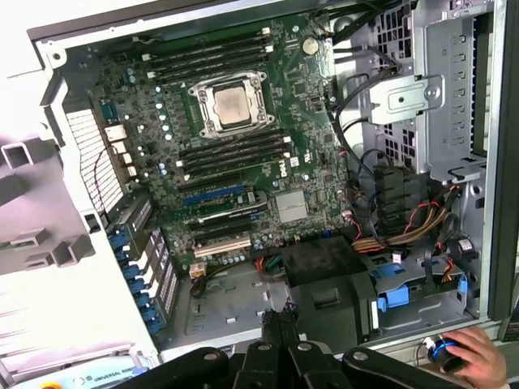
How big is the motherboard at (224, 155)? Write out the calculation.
True size ≈ 32.0 cm
Endpoints: (206, 33), (240, 260)
Size in pixels = √((240 − 206)² + (260 − 33)²) = 230 px
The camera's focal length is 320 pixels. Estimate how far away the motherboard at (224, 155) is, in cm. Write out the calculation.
Depth = focal length × true size ÷ size in pixels = 320 × 32.0 ÷ 230 = 44.5 cm
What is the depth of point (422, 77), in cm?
35.9
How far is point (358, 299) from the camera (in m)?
0.376
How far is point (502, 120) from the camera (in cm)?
31.8
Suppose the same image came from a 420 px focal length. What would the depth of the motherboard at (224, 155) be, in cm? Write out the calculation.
Depth = focal length × true size ÷ size in pixels = 420 × 32.0 ÷ 230 = 58.4 cm
